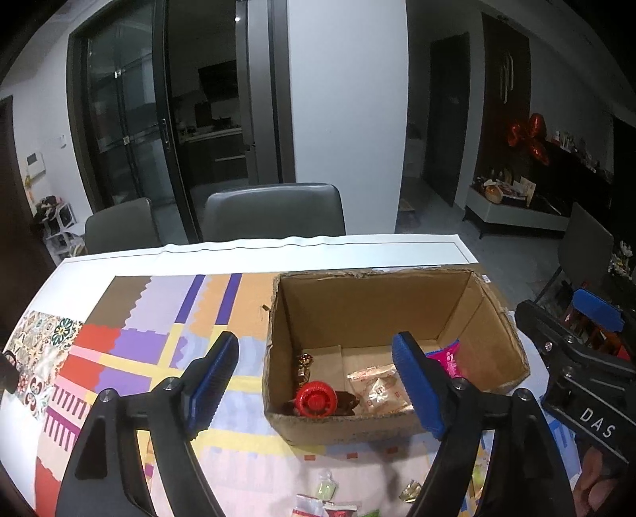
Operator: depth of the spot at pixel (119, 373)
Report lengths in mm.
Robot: 295
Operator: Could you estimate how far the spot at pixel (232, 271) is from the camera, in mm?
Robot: 505
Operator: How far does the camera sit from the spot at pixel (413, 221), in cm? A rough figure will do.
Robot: 169
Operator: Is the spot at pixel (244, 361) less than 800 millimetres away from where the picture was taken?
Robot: Yes
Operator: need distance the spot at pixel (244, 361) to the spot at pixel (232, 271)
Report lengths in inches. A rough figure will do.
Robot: 9
